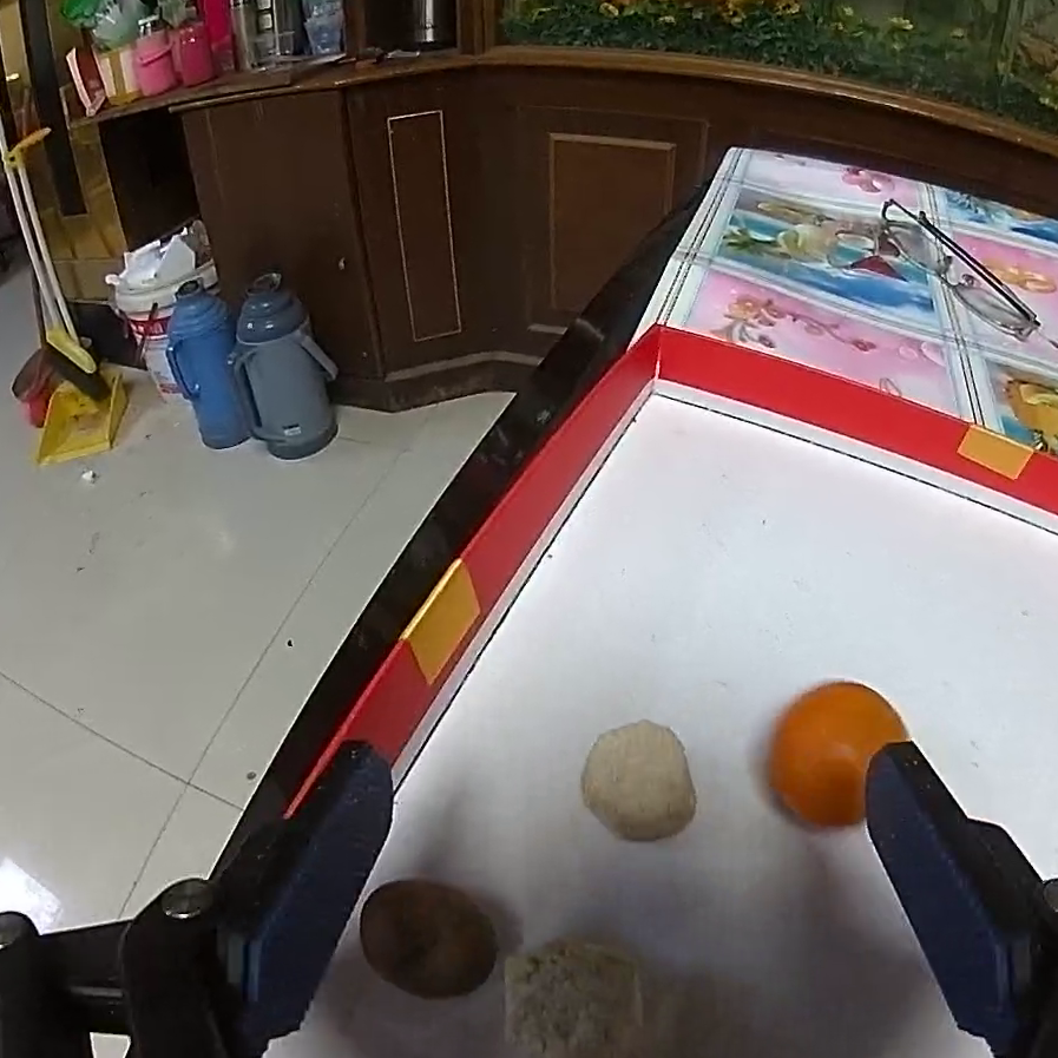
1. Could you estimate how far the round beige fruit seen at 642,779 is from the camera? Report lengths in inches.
5.4
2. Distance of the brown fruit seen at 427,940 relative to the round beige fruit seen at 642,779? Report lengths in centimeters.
5.1
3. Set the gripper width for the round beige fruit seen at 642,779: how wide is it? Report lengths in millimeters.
22
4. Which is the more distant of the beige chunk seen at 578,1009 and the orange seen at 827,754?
orange
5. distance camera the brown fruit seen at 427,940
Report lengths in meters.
0.108
